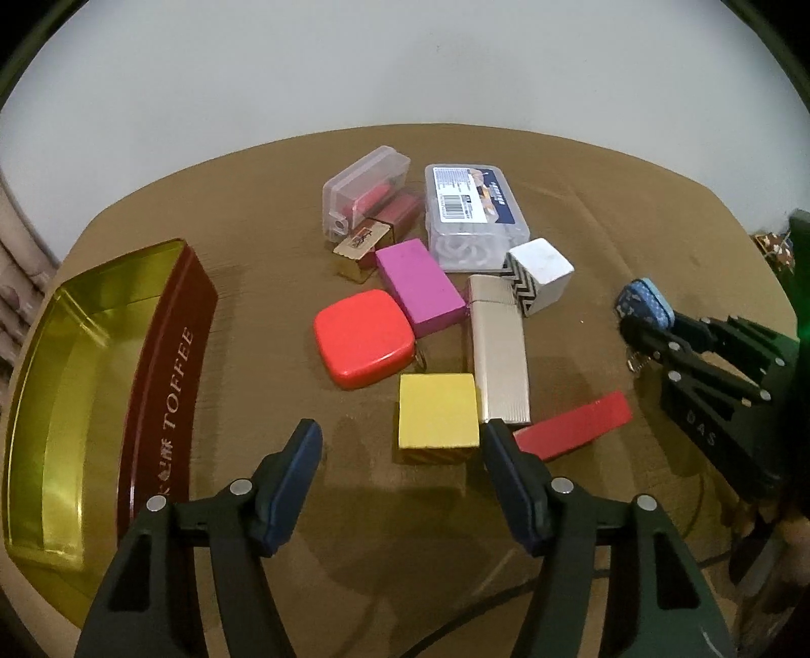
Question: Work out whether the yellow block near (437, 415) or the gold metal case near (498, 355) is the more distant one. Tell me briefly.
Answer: The gold metal case is further.

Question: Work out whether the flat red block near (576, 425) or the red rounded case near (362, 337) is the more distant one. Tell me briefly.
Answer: The red rounded case is further.

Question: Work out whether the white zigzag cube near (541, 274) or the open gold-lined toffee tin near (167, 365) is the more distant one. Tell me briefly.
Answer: The white zigzag cube is further.

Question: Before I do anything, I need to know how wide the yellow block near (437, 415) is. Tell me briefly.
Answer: I'd say 0.033 meters.

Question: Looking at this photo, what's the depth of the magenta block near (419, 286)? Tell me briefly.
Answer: Close to 0.182 meters.

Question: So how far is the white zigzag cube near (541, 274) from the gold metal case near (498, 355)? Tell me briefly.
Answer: ~0.055 meters

